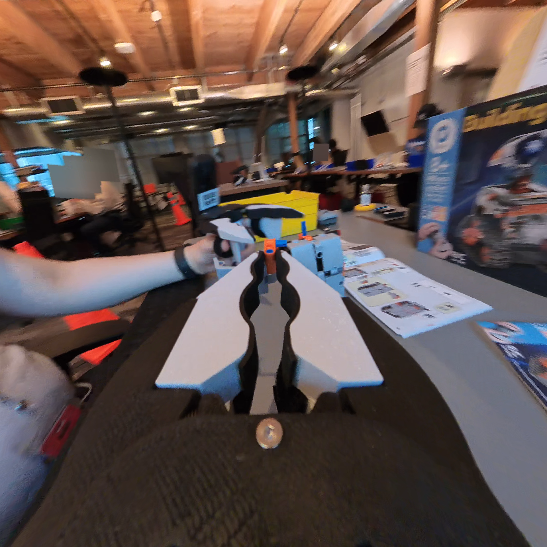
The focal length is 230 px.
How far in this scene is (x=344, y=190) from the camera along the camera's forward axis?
4159 mm

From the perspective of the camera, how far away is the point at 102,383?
0.734ft

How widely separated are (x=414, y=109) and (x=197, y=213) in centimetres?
386.5

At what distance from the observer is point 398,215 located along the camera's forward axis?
27.48 inches

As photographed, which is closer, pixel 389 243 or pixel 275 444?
pixel 275 444

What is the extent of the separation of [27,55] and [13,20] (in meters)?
1.54

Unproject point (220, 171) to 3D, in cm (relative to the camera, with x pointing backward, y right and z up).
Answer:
(-277.3, -64.2, 122.7)

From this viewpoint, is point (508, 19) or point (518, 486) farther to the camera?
point (508, 19)

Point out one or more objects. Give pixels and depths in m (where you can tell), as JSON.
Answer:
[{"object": "open instruction booklet", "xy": [408, 293], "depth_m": 0.321}, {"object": "blue pin", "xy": [281, 243]}]

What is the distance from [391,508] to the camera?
4.0 centimetres

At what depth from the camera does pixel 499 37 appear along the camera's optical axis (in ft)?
15.17

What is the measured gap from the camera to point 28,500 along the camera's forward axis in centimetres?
20.6

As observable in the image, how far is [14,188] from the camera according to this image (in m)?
4.83

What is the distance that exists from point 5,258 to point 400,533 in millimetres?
509

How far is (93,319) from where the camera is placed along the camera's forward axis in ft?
4.26

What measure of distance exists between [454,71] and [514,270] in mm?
6788

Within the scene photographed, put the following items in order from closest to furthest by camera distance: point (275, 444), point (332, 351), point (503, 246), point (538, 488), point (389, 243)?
point (275, 444) → point (332, 351) → point (538, 488) → point (503, 246) → point (389, 243)

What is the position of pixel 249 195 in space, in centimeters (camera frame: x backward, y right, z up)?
(-183.0, -19.4, 62.1)
